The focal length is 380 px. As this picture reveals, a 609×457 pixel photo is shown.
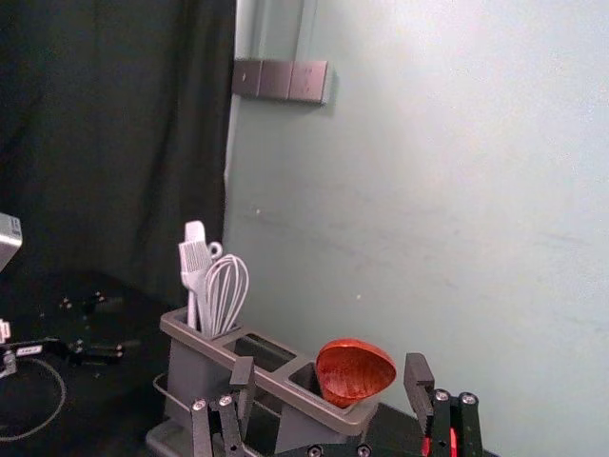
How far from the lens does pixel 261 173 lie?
99.7 centimetres

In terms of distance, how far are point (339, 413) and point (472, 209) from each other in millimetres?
597

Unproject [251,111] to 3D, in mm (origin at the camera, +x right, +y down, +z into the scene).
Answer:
(-138, -311, 989)

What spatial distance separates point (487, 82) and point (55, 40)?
33.00 inches

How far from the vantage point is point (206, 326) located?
39.5cm

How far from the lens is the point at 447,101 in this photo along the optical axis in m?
0.763

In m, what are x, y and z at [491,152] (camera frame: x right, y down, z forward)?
(0.371, -0.152, 0.738)

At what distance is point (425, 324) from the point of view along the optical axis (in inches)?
32.97

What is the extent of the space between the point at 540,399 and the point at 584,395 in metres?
0.076

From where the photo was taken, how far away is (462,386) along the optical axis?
81.3cm

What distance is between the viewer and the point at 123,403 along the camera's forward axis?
48.7 cm

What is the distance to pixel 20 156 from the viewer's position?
0.727 meters

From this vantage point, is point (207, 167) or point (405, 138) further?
point (207, 167)

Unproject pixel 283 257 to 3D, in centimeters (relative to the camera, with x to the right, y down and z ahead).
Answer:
(-5.5, 7.4, 99.3)

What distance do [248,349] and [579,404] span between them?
70.0cm

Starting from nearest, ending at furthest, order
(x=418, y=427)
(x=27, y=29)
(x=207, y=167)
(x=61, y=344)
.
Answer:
(x=61, y=344), (x=418, y=427), (x=27, y=29), (x=207, y=167)

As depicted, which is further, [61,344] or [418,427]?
[418,427]

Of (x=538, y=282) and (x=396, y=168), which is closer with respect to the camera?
(x=538, y=282)

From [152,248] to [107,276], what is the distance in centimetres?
14.0

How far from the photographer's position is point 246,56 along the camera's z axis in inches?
37.77

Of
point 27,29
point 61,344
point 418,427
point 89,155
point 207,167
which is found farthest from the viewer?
point 207,167

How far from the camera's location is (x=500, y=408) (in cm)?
78.2

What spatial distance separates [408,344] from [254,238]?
0.477 m
